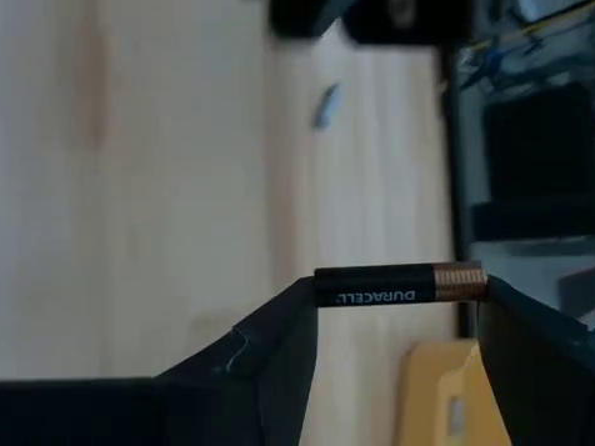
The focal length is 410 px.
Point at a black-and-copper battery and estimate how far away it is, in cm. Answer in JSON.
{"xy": [424, 282], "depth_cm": 9.7}
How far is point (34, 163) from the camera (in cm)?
20.9
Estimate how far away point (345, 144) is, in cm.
38.1
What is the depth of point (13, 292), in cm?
20.0
